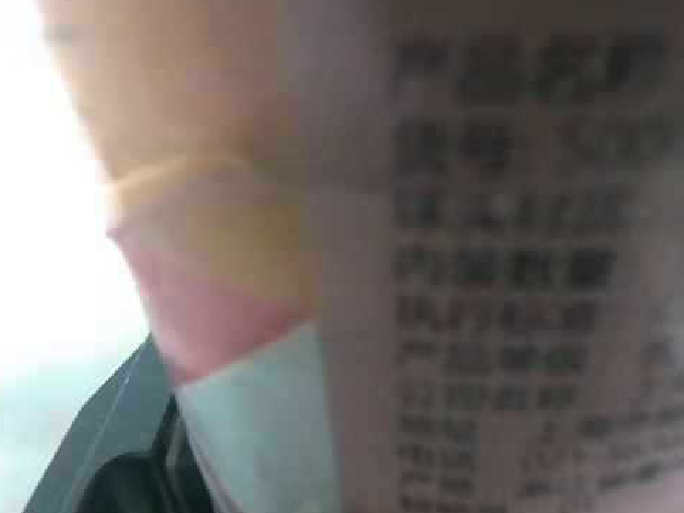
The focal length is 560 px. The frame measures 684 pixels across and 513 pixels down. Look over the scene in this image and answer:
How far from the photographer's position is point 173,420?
66 millimetres

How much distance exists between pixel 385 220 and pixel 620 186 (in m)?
0.020

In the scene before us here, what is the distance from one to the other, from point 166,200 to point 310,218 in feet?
0.038

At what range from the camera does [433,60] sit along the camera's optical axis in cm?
4.0

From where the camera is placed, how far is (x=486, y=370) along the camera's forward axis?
5.4 cm

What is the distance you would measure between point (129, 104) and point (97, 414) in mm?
39

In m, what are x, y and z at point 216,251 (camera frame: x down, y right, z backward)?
(-0.001, -0.011, -0.051)

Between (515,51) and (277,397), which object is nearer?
(515,51)

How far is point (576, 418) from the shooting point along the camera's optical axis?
56 millimetres

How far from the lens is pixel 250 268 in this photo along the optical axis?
52mm

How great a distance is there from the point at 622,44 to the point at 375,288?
1.08 inches

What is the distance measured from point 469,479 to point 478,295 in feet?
0.074

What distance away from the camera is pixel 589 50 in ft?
0.115

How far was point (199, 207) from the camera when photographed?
0.151 feet

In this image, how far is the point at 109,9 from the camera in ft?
0.140

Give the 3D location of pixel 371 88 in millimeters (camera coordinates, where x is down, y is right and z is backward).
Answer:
(-13, 2, -43)

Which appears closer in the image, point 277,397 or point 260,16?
point 260,16

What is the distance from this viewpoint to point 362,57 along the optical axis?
0.042m

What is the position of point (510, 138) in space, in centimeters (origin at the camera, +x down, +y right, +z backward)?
(-0.9, 1.3, -4.1)
